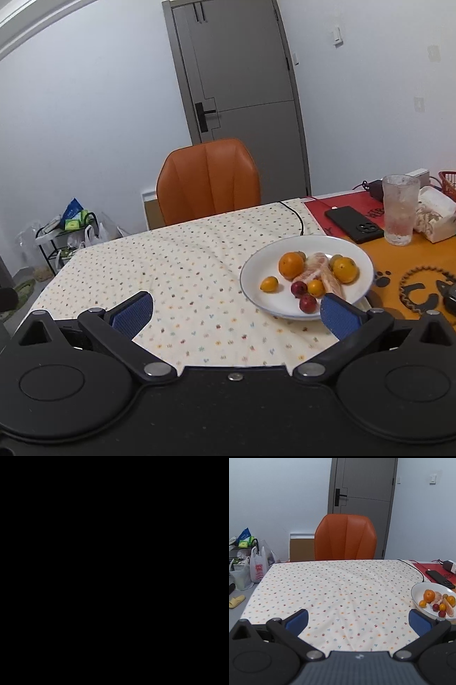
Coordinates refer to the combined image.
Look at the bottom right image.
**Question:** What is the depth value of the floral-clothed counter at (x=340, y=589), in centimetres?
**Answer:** Approximately 53.5 centimetres.

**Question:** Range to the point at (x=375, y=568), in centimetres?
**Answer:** About 68.4 centimetres from the camera.

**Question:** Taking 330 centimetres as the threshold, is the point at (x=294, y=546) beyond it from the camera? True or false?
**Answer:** False

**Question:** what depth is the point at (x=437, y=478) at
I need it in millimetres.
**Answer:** Roughly 980 millimetres from the viewpoint.

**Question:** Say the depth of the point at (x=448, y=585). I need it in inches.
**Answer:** Somewhere near 21.8 inches.

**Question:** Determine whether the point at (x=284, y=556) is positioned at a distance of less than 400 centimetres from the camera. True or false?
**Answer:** True

